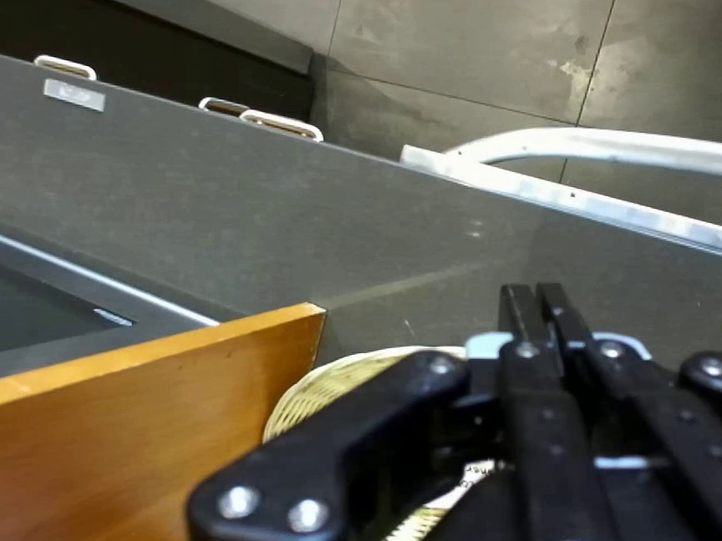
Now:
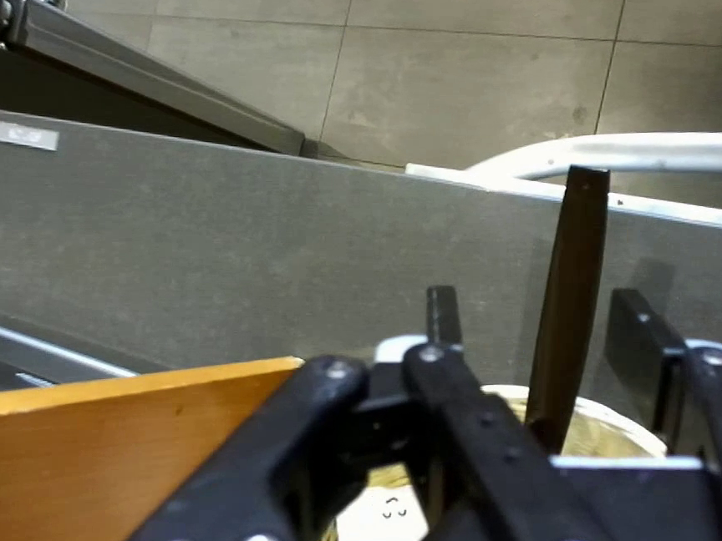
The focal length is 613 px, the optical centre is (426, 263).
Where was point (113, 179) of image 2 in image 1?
[155, 143]
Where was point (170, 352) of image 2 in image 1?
[208, 290]
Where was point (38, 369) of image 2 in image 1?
[110, 305]
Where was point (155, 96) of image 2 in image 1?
[171, 19]
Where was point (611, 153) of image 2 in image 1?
[575, 143]
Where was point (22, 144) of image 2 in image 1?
[73, 102]
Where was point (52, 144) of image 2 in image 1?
[99, 106]
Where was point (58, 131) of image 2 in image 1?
[104, 94]
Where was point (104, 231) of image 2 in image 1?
[149, 187]
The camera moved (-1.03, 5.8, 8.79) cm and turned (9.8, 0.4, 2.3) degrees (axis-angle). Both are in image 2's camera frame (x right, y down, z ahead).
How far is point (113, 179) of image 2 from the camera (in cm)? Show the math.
In image 1: (155, 143)
Lens distortion: small
With the camera's turn undone = (155, 143) rotated by (-9.8, -0.4, -2.3) degrees = (152, 260)
Disparity in y = 260 - 179 = 81 px
Pixels from centre = 260 - 263 = -3 px
Depth = (focal length * move down - pixels from centre * move ahead) / disparity = (613 * 5.8 - (-3) * 8.79) / 81 = (3555.4 - (-26.37)) / 81 = 3581.77 / 81 = 44.2 cm
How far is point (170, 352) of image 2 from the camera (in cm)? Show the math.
In image 1: (208, 290)
Lens distortion: small
With the camera's turn undone = (208, 290) rotated by (-9.8, -0.4, -2.3) degrees = (201, 406)
Disparity in y = 406 - 352 = 54 px
Pixels from centre = 406 - 263 = 143 px
Depth = (focal length * move down - pixels from centre * move ahead) / disparity = (613 * 5.8 - 143 * 8.79) / 54 = (3555.4 - 1256.97) / 54 = 2298.43 / 54 = 42.6 cm
